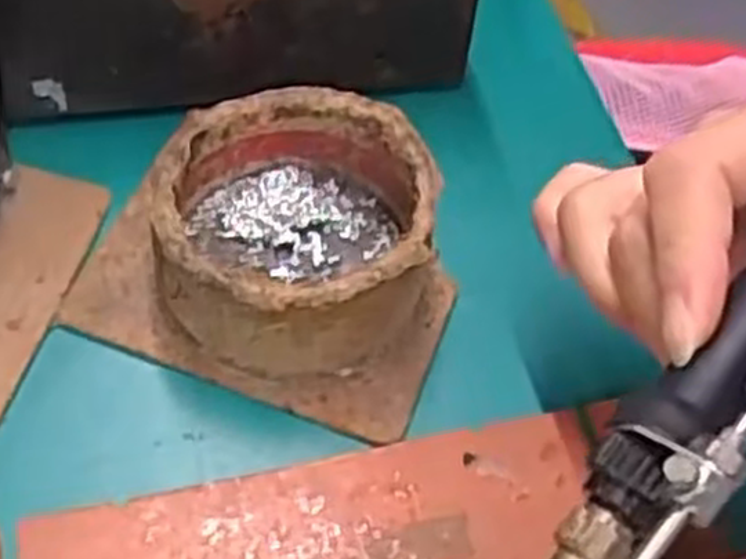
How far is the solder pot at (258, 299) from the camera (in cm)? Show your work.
Edges: (147, 215), (436, 215)
Actual size: about 8.7 cm
Apparent size = 436 - 147 = 289 px
Focal length: about 1050 px
Depth = focal length * actual size / apparent size = 1050 * 8.7 / 289 = 31.6 cm
